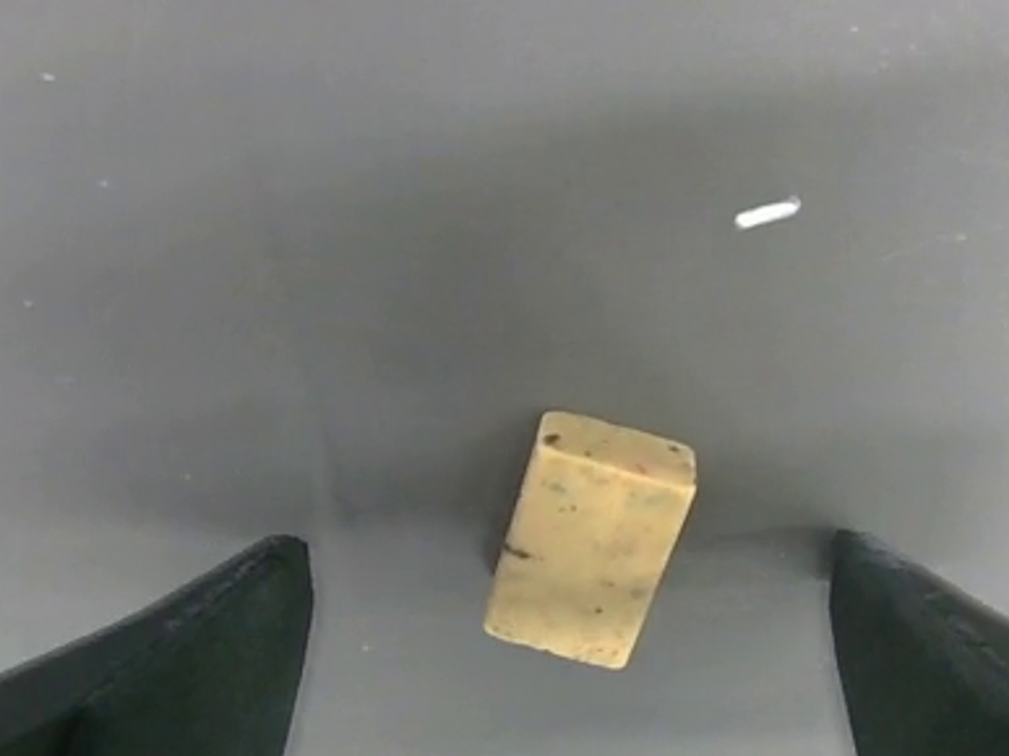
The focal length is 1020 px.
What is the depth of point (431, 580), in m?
0.16
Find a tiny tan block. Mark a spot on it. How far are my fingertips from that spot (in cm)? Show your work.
Where the fingertips would meet: at (564, 560), depth ≈ 14.9 cm
Tiny tan block: at (593, 540), depth ≈ 13.9 cm
Ahead = object depth − fingertip depth = 13.9 − 14.9 = -1.0 cm
Right of the fingertips ≈ 0.4 cm
Down from the fingertips ≈ -0.4 cm
Distance = √(ahead² + right² + down²) = √((-1.0)² + 0.4² + (-0.4)²) = 1.1 cm
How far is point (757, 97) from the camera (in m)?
0.12
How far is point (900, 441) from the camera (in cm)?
14.2
